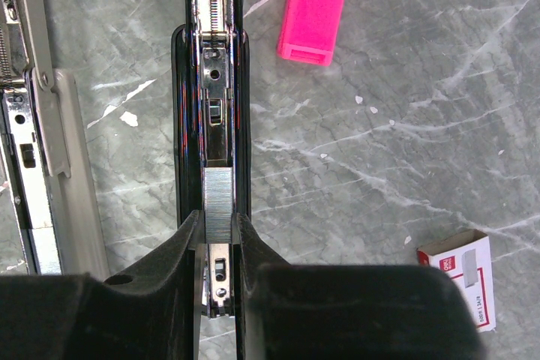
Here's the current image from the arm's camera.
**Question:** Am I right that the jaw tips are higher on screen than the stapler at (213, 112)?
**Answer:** no

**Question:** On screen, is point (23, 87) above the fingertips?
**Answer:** yes

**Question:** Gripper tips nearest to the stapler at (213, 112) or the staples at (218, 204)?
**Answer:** staples

